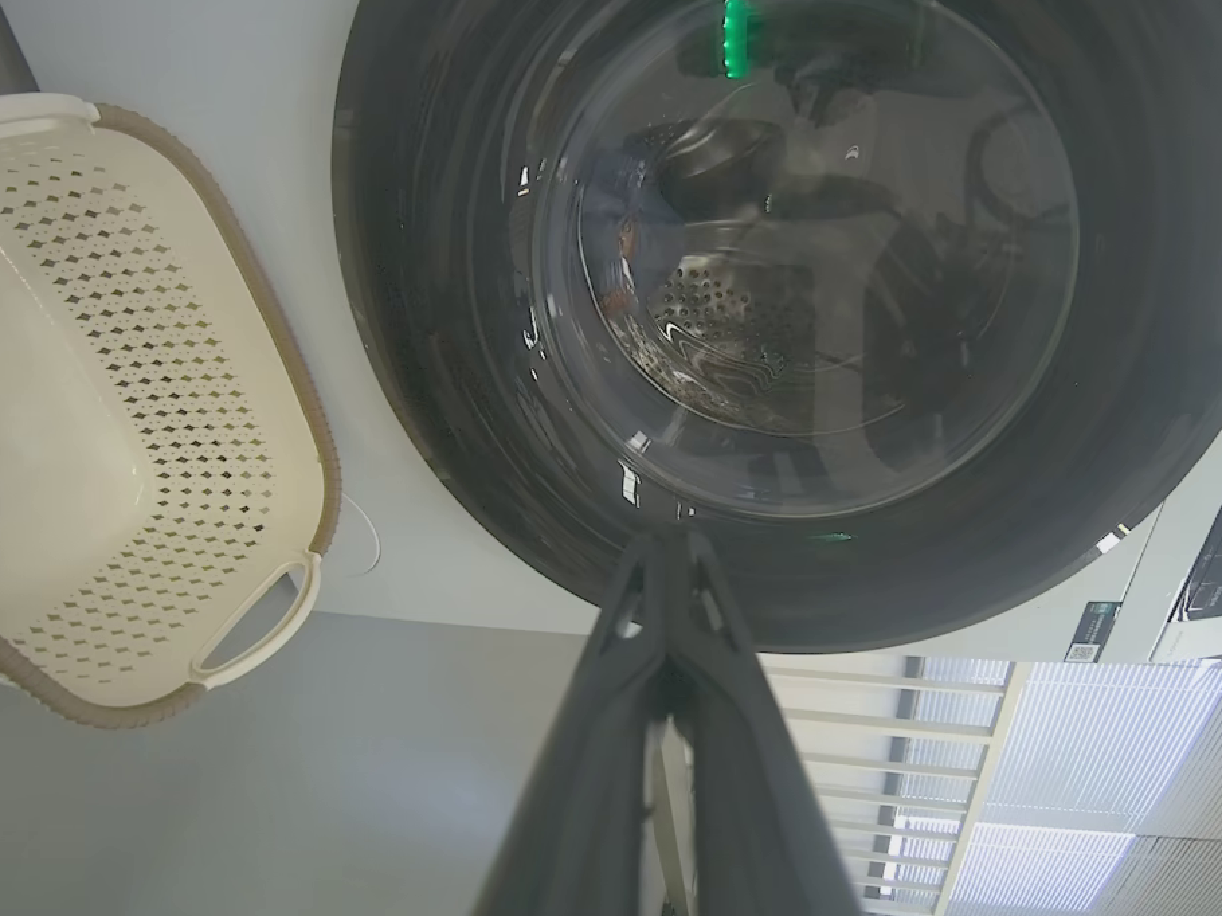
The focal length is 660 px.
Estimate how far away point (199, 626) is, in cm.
38.4
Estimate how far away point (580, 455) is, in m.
0.40
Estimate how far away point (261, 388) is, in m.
0.42
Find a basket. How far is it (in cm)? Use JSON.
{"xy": [86, 472], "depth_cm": 41.1}
